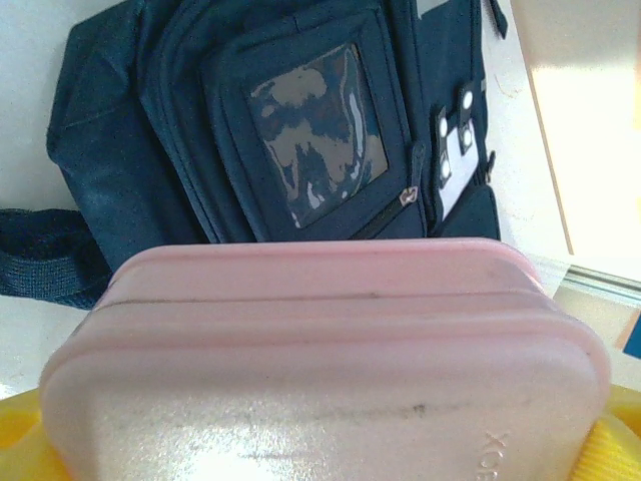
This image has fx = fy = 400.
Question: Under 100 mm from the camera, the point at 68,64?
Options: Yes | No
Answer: No

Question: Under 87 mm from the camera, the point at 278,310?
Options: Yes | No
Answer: Yes

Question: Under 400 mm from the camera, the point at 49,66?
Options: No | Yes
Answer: Yes

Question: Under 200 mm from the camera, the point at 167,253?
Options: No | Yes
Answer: Yes

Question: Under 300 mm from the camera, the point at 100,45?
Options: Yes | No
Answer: Yes

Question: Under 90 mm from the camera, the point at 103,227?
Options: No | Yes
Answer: No

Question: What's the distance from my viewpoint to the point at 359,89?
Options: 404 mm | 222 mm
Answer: 222 mm

